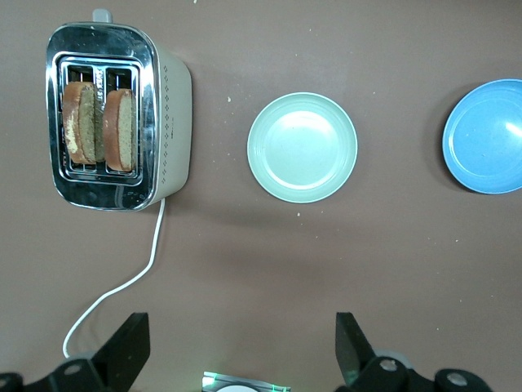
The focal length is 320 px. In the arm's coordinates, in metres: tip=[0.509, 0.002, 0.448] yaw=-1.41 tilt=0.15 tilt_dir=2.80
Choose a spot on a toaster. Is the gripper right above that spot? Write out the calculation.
Toaster: pixel (172, 106)
Going straight down, the gripper lands at: (274, 181)
Error right in the picture ≈ -0.149 m
Error up in the picture ≈ 0.134 m
Picture right, in the arm's axes = (cos(yaw), sin(yaw)) = (cos(-1.41), sin(-1.41)) = (0.160, -0.987)
Picture up, in the arm's axes = (-sin(yaw), cos(yaw)) = (0.987, 0.160)
Move = error right · picture right + error up · picture up = -0.149 · (0.160, -0.987) + 0.134 · (0.987, 0.160) = (0.108, 0.169) m
Target = tip + move = (0.509, 0.002) + (0.108, 0.169) = (0.617, 0.171) m
Distance to move = √(0.108² + 0.169²) = 0.201 m
Lined up (within 0.02 m)? 0.201 ≥ 0.02, so no
